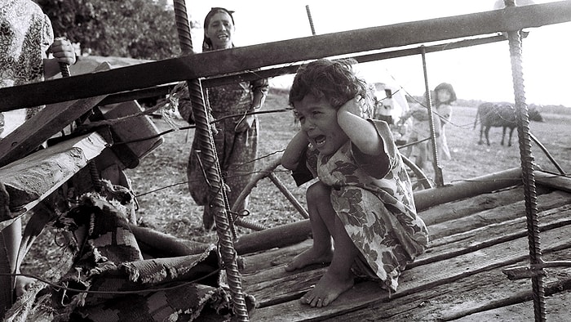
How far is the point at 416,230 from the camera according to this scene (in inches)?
72.7

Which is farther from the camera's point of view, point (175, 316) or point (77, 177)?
point (77, 177)

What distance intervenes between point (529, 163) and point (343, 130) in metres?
0.68

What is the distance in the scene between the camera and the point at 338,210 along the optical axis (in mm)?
1843

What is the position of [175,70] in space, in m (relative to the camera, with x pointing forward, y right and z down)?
(1.05, -0.24, -0.20)

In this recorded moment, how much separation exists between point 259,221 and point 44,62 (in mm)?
3532

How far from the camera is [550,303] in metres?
1.62

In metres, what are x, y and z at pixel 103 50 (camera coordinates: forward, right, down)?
(10.32, -3.95, -2.39)

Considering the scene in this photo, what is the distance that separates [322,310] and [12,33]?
193 centimetres

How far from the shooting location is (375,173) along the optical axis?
178 cm

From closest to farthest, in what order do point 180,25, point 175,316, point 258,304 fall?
point 180,25 < point 175,316 < point 258,304

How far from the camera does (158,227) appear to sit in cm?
550

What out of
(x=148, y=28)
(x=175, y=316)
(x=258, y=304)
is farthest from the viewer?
(x=148, y=28)

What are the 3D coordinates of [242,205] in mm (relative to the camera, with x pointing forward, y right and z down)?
(3471, -312, 324)

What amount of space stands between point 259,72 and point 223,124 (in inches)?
53.3

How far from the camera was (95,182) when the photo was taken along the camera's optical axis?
228 cm

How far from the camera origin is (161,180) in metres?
7.33

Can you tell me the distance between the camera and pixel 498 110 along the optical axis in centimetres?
360

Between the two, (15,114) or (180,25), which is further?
(15,114)

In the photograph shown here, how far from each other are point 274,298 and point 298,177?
0.54m

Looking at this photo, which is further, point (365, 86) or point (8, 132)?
point (8, 132)

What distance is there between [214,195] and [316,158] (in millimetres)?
1010

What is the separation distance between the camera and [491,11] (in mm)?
1243
